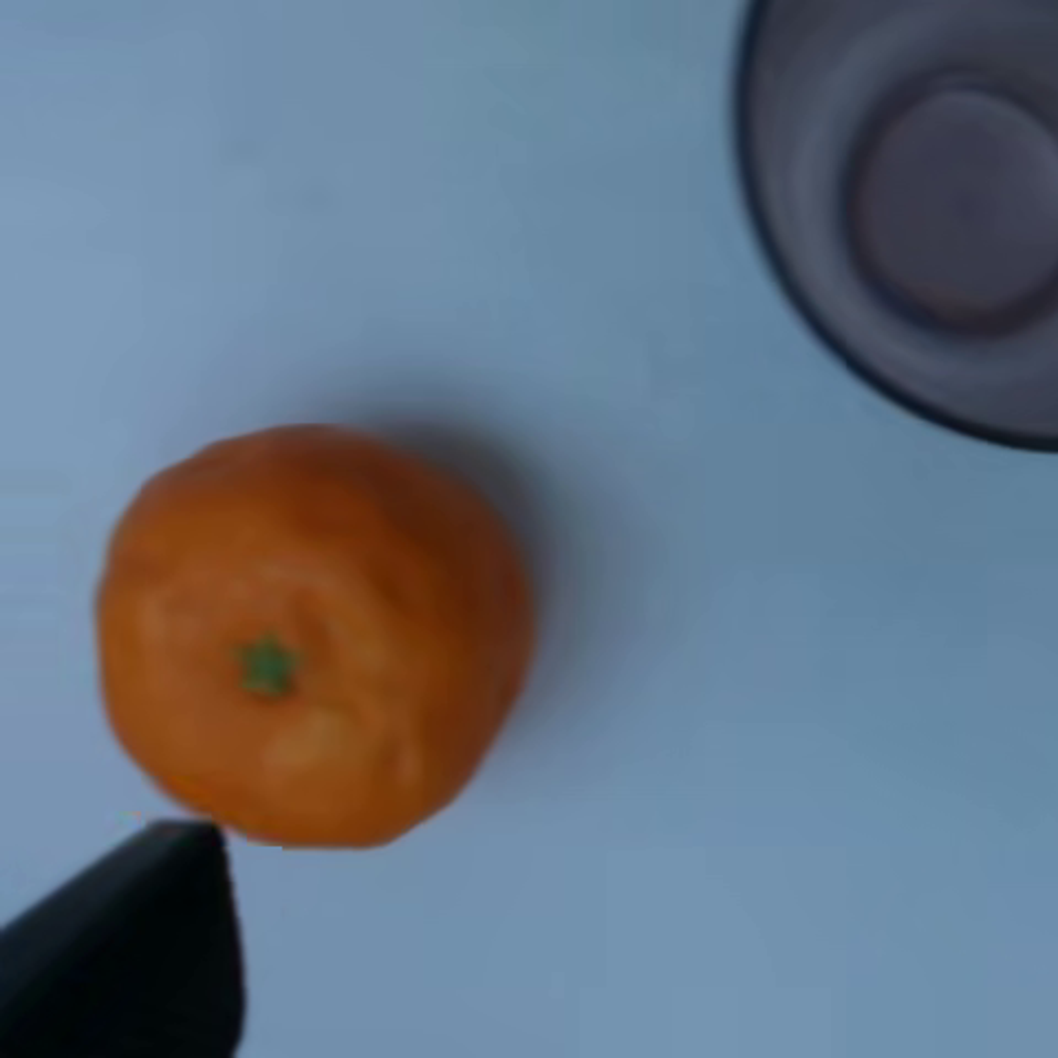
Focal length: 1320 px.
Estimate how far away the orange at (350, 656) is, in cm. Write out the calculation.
Real size ≈ 6.9 cm
Edges: (113, 538), (496, 729)
Apparent size = √((496 - 113)² + (729 - 538)²) = 428 px
Distance = focal length × real size / apparent size = 1320 × 6.9 / 428 = 21.3 cm
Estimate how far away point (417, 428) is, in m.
0.252
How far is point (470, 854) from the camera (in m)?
0.266
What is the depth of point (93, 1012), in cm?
9.5
